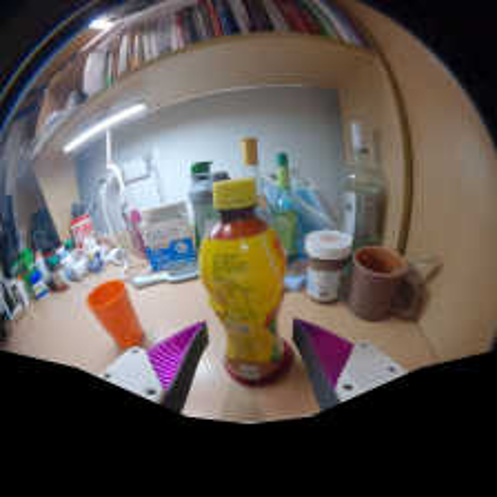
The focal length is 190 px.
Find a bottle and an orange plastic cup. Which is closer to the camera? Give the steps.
Bottle: pixel (242, 265), depth ~ 12.4 cm
Orange plastic cup: pixel (125, 322), depth ~ 22.7 cm
Depths: 12.4 < 22.7
Closer to the camera: bottle
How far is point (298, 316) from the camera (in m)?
0.294
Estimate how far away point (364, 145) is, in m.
0.278
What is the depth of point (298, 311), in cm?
30.5
